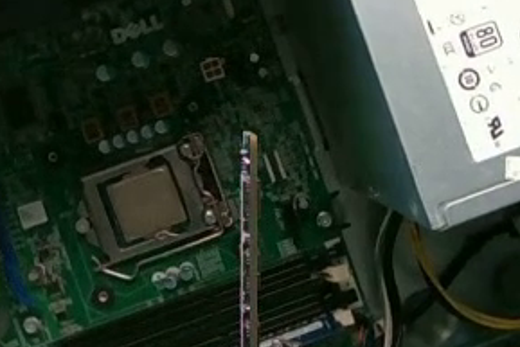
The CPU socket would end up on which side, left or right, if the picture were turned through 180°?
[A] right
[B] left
A

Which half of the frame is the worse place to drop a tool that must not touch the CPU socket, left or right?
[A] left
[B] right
A

